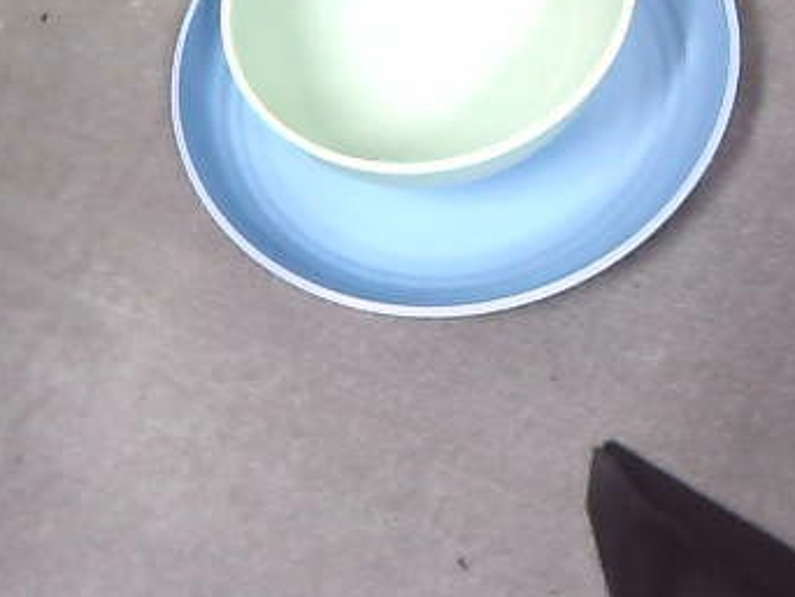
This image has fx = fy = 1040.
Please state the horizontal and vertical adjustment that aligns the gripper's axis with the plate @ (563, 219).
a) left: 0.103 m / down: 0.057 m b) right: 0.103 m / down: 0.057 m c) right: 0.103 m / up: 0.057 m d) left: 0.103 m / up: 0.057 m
b
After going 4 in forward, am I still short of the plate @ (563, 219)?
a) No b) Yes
b
